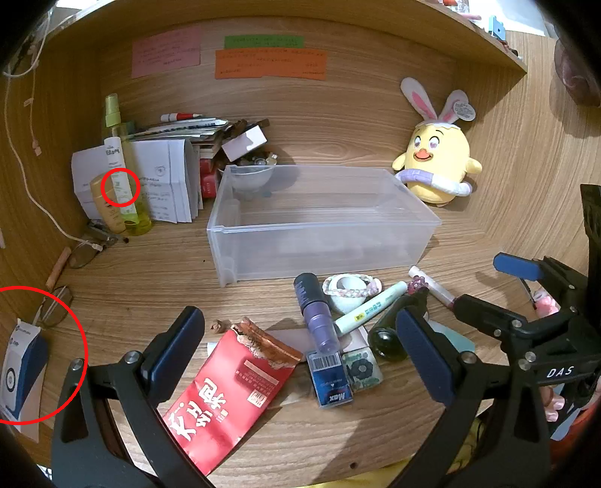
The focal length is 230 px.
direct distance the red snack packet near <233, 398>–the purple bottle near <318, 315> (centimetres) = 9.7
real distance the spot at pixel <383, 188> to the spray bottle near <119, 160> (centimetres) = 40.7
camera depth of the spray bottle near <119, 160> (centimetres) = 22.5
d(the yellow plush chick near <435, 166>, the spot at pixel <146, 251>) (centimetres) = 50.3
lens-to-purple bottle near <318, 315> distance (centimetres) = 18.6
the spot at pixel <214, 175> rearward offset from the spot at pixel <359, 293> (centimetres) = 14.3
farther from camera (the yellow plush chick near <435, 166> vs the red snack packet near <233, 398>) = yellow plush chick
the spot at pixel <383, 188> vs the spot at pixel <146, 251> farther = spot at pixel <383, 188>
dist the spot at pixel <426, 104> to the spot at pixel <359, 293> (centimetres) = 43.6
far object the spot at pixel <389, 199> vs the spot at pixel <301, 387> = spot at pixel <389, 199>
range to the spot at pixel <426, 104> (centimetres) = 37.3
